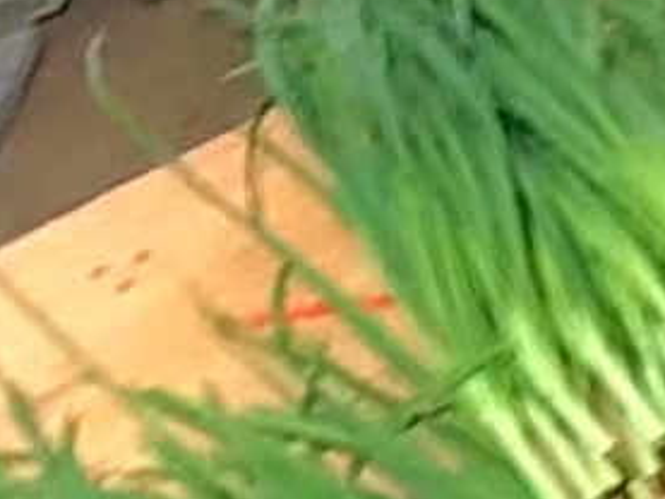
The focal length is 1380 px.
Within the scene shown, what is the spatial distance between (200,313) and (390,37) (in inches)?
7.59

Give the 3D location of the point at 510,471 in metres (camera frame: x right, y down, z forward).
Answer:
(0.069, 0.086, 0.531)

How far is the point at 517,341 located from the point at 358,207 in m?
0.116

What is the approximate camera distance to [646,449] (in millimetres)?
520

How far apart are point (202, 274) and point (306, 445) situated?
0.399ft

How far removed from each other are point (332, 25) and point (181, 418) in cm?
27.8

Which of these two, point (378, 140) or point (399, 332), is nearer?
point (399, 332)

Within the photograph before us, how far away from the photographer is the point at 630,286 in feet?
1.826

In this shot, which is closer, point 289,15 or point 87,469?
point 87,469

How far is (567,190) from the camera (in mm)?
593

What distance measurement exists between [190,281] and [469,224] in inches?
5.32

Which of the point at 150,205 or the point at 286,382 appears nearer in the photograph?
the point at 286,382

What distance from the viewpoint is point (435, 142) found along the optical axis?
653mm

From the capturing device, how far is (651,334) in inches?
21.42

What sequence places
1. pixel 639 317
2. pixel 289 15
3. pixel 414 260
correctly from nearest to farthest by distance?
pixel 639 317, pixel 414 260, pixel 289 15

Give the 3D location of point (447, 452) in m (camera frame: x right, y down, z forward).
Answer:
(0.046, 0.080, 0.548)

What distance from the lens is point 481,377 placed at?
562 mm

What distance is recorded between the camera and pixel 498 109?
63.0cm

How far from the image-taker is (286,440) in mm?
563

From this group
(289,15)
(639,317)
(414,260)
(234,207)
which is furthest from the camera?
(289,15)

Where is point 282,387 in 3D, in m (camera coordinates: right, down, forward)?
(-0.021, 0.058, 0.590)

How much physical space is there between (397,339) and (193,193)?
0.522 feet

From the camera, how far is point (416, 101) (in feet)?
2.240
